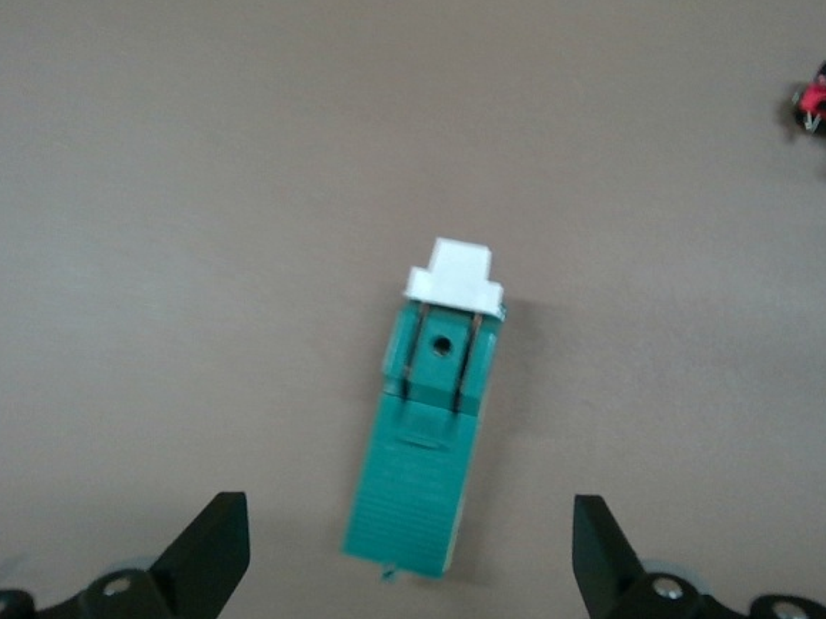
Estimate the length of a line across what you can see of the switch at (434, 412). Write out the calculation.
Real size ≈ 4.3 cm
Edge pixels: (378, 400), (478, 422)
Size in pixels = √((478 − 378)² + (422 − 400)²) = 102 px
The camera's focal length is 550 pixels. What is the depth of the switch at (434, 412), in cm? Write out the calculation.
Depth = focal length × real size / size in pixels = 550 × 4.3 / 102 = 23.2 cm
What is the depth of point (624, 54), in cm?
29.9
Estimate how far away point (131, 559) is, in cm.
25.3
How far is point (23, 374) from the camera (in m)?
0.275
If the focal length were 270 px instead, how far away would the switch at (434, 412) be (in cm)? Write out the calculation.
Depth = focal length × real size / size in pixels = 270 × 4.3 / 102 = 11.4 cm
